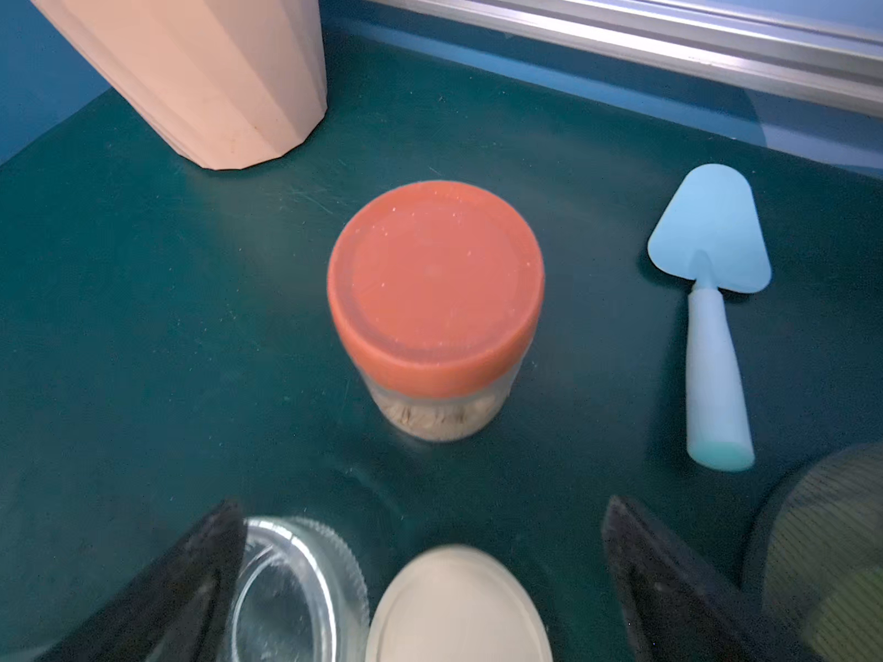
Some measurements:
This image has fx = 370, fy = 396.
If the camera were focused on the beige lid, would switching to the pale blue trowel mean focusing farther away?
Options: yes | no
yes
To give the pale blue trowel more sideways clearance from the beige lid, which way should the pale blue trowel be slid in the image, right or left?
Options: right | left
right
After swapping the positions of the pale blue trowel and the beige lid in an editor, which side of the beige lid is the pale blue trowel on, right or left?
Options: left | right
left
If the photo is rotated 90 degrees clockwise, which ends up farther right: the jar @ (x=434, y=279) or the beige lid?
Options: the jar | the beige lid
the jar
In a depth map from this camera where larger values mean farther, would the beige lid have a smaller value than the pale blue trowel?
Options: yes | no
yes
